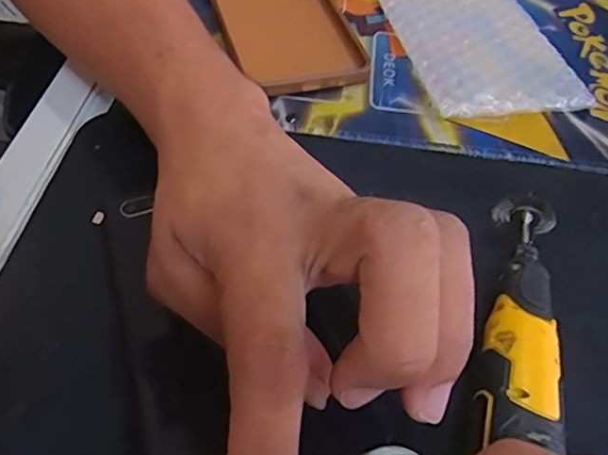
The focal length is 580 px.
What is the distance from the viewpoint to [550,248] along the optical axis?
301mm

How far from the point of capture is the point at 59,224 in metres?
0.272

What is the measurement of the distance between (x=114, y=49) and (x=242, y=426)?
20.5 centimetres

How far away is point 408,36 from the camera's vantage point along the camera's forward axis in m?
0.350

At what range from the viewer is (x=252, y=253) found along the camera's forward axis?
0.564 ft

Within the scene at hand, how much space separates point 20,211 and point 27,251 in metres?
0.023

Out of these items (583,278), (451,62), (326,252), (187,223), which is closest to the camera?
(326,252)

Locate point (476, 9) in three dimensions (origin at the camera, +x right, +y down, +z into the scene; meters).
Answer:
(0.109, -0.138, 0.359)

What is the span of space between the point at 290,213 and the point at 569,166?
189mm

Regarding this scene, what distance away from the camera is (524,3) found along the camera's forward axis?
380mm

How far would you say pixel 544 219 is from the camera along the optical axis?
0.298m

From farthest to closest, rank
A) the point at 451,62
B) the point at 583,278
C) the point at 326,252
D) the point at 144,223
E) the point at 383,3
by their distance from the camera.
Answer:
the point at 383,3 > the point at 451,62 > the point at 583,278 > the point at 144,223 > the point at 326,252

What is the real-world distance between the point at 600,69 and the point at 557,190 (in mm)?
106

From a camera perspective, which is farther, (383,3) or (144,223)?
(383,3)

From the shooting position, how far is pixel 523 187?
299 mm

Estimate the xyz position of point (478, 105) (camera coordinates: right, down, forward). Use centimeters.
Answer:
(9.3, -6.6, 31.0)

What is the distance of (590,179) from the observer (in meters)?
0.293

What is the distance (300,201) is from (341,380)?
5.3 centimetres

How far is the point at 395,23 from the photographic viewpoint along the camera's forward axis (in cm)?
35.8

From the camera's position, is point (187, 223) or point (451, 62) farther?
point (451, 62)

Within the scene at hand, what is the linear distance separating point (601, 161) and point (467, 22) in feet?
0.382

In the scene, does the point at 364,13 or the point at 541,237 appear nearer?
the point at 541,237

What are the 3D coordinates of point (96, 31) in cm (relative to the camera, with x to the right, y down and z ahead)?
(-10.7, -10.1, 28.3)
